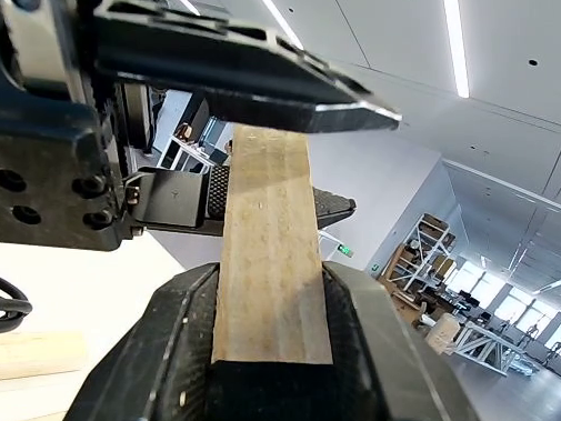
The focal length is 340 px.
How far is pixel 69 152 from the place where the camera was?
79mm

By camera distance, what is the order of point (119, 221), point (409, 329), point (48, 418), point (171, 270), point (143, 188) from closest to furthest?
point (409, 329), point (119, 221), point (143, 188), point (48, 418), point (171, 270)

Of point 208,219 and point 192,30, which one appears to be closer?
point 192,30

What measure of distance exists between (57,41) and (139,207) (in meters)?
0.078

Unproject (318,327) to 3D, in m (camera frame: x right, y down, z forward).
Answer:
(0.009, 0.029, 0.080)

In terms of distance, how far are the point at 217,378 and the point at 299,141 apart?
8.1 centimetres

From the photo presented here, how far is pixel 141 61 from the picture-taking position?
8.1 cm

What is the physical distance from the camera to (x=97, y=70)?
0.083m

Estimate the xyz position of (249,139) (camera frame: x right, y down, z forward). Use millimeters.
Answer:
(-11, -24, 121)

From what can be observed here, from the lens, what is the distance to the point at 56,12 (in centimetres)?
7.6

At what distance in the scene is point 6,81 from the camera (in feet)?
0.265

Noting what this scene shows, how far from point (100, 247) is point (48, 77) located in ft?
0.157

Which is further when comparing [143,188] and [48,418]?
[48,418]

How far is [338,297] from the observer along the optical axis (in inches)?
2.90

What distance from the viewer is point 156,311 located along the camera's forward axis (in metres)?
0.064

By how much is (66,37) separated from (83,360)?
1.030 feet

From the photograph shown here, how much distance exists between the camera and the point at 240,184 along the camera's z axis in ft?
0.348

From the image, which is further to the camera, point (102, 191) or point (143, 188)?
point (143, 188)

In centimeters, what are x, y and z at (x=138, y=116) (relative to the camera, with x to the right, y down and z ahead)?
(-5.1, -3.4, 12.6)

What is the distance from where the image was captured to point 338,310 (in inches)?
2.85

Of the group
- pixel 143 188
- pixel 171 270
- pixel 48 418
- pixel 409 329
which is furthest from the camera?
pixel 171 270

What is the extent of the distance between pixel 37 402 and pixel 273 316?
0.922ft
